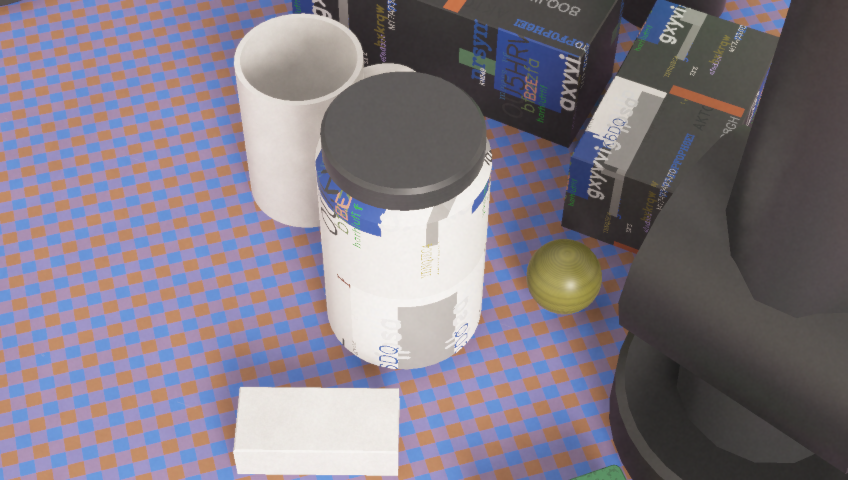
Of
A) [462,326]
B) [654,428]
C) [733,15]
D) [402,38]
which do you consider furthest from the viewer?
[733,15]

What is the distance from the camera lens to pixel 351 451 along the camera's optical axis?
0.666 m

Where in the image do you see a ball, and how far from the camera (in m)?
(564, 276), 0.715 m

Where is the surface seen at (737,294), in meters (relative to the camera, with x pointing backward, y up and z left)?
(-0.574, -0.022, -0.129)

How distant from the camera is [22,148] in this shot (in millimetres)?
812

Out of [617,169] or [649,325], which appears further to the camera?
[617,169]

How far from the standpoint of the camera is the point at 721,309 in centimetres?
57.8

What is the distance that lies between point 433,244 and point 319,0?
246 mm

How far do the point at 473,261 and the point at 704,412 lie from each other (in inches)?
5.11

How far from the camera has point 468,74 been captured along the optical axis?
2.656 feet

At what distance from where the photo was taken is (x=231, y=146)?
81.5cm

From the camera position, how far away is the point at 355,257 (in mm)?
650

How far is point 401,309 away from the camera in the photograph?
2.206 feet

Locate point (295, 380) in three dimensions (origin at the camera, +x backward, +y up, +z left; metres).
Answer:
(-0.717, -0.072, 0.066)

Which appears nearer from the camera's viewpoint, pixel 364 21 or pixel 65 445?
pixel 65 445

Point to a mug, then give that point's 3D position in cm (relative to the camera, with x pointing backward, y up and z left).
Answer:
(293, 127), at (-71.3, 5.8, 6.7)

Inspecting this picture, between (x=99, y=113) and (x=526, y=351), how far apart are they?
0.298m

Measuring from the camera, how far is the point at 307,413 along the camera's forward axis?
67.8 cm

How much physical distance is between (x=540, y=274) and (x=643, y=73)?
13.5cm
